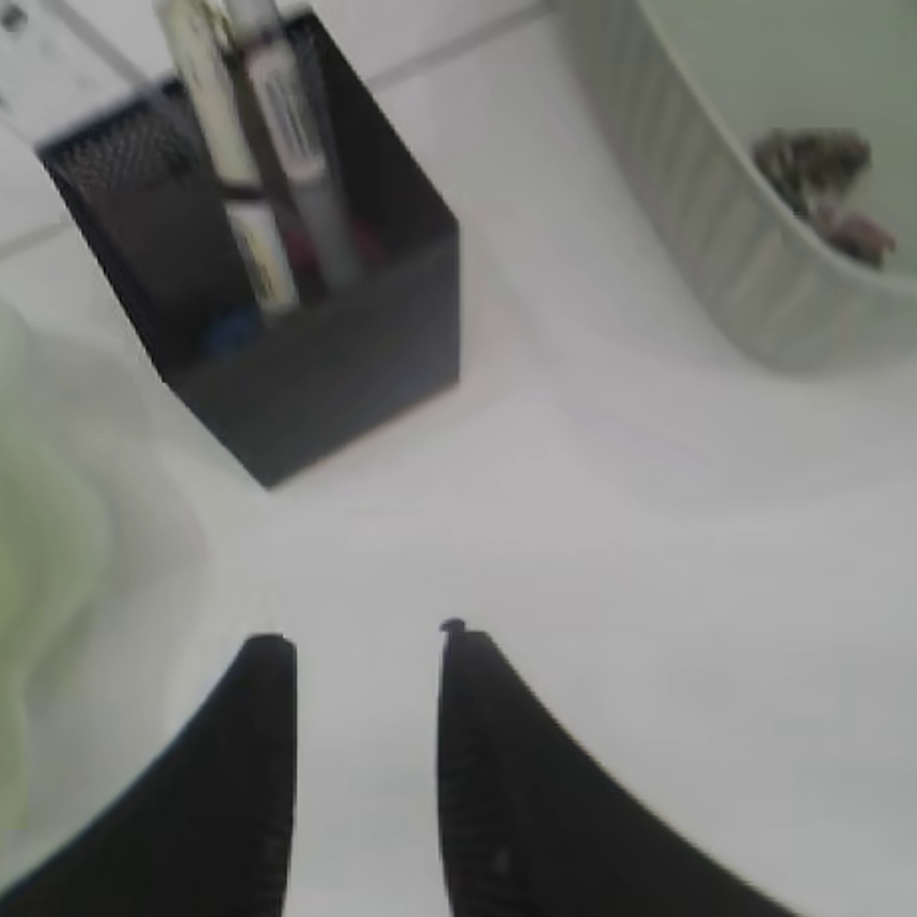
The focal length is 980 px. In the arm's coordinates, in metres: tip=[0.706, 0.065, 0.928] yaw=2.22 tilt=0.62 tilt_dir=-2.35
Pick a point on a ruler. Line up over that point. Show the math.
Ruler: at (38, 68)
Where the gripper would land: (413, 696)
Offset right in the picture ≈ -0.074 m
Offset up in the picture ≈ 0.128 m
Picture right, in the arm's axes = (cos(yaw), sin(yaw)) = (cos(2.22), sin(2.22)) = (-0.605, 0.797)
Picture up, in the arm's axes = (-sin(yaw), cos(yaw)) = (-0.797, -0.605)
Move = offset right × picture right + offset up × picture up = -0.074 × (-0.605, 0.797) + 0.128 × (-0.797, -0.605) = (-0.057, -0.136) m
Target = tip + move = (0.706, 0.065) + (-0.057, -0.136) = (0.649, -0.071) m
Length of the move = √((-0.057)² + (-0.136)²) = 0.147 m
Lined up already (within 0.02 m)? 0.147 ≥ 0.02, so no
